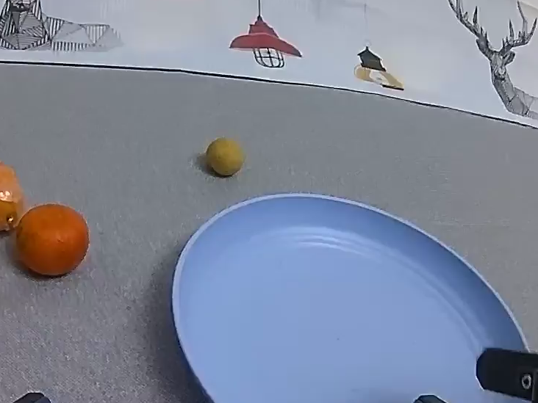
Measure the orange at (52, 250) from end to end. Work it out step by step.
True size ≈ 3.6 cm
Edges: (52, 204), (52, 275)
Apparent size = 275 - 204 = 71 px
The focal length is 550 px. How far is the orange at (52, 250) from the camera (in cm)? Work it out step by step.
Depth = focal length · true size / apparent size = 550 · 3.6 / 71 = 27.9 cm
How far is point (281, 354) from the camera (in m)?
0.269
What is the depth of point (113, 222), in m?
0.315
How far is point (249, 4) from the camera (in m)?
0.559
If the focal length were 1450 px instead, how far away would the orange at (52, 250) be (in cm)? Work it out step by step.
Depth = focal length · true size / apparent size = 1450 · 3.6 / 71 = 73.5 cm
